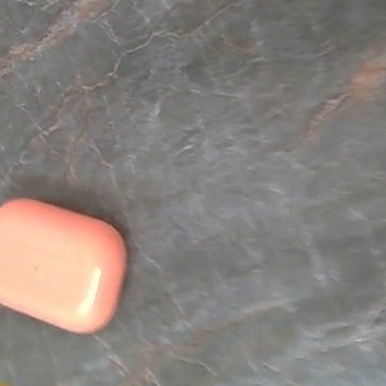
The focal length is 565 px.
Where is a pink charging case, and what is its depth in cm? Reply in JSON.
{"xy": [52, 264], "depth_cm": 21.4}
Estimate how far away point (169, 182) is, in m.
0.220
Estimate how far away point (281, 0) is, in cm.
20.5
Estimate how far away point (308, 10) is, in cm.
20.2
